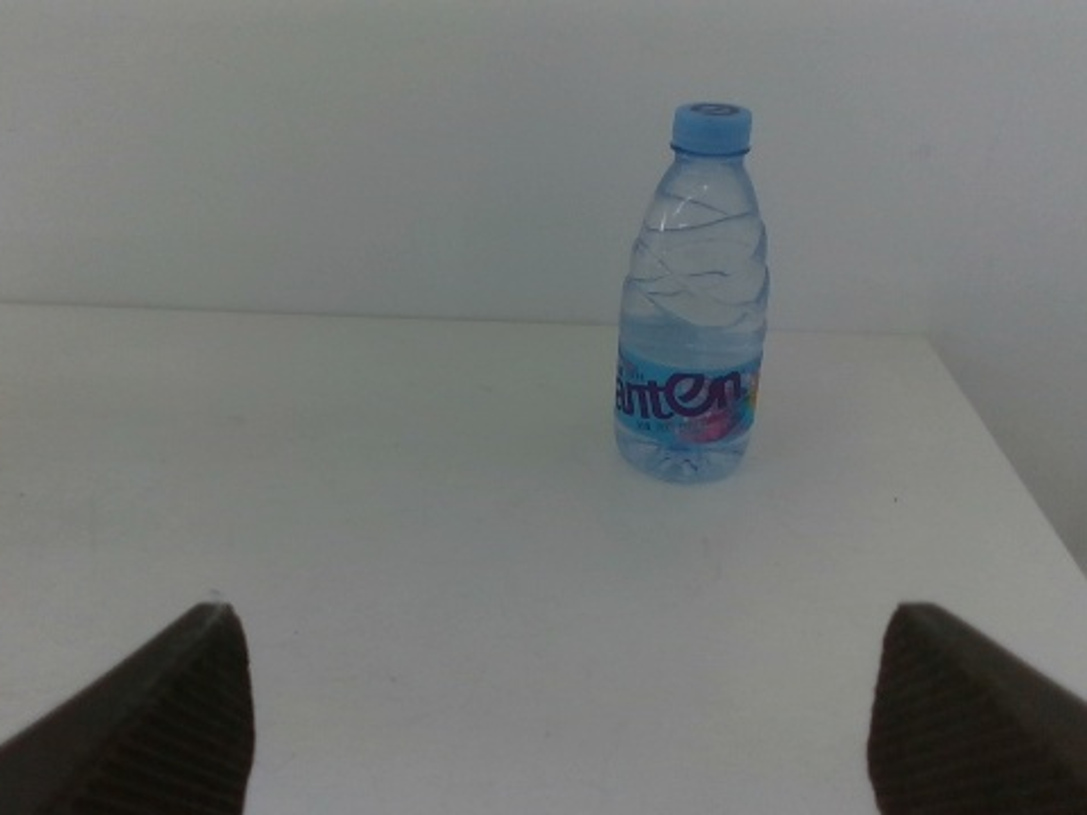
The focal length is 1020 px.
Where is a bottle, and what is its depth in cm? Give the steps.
Location: (698, 281)
Endpoints: (682, 481), (709, 102)
Apparent span = √((709 − 682)² + (481 − 102)²) = 380 px
Actual span ≈ 16.8 cm
Depth = focal length × actual span ÷ apparent span = 1020 × 16.8 ÷ 380 = 45.1 cm
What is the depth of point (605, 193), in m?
0.60
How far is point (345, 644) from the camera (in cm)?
37.7
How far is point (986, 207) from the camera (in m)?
0.59
